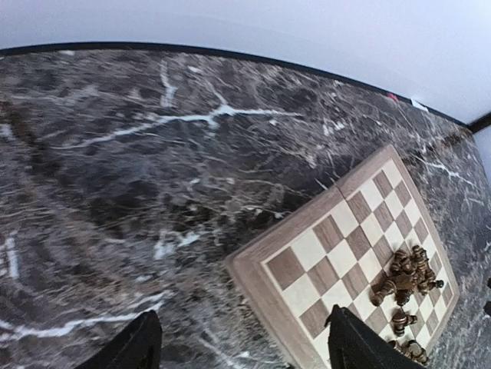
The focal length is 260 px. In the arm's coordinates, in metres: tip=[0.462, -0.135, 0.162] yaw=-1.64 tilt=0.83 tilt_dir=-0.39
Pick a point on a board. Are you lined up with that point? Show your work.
Board: pixel (307, 265)
Spot straight below the gripper: (192, 299)
Error right in the picture ≈ 0.104 m
Error up in the picture ≈ 0.029 m
Picture right, in the arm's axes = (cos(yaw), sin(yaw)) = (cos(-1.64), sin(-1.64)) = (-0.069, -0.998)
Picture up, in the arm's axes = (-sin(yaw), cos(yaw)) = (0.998, -0.069)
Move = error right * picture right + error up * picture up = 0.104 * (-0.069, -0.998) + 0.029 * (0.998, -0.069) = (0.022, -0.106) m
Goal = tip + move = (0.462, -0.135) + (0.022, -0.106) = (0.484, -0.241) m
Length of the move = sqrt(0.022^2 + (-0.106)^2) = 0.108 m
Lined up (within 0.02 m)? 0.108 >= 0.02, so no
